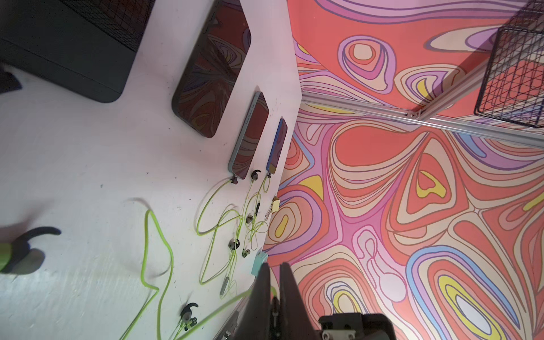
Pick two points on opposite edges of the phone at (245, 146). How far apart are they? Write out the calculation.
Actual size ≈ 14.9 cm
Edges: (235, 175), (264, 97)
Apparent size = √((264 - 235)² + (175 - 97)²) = 83 px
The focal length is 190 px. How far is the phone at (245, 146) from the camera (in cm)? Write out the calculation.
Distance from the camera = focal length · actual size / apparent size = 190 · 14.9 / 83 = 34.1 cm
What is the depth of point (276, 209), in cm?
71.0
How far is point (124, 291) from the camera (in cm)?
17.6
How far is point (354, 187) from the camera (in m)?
0.736
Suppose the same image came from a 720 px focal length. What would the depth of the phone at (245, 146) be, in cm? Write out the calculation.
Distance from the camera = focal length · actual size / apparent size = 720 · 14.9 / 83 = 129.3 cm
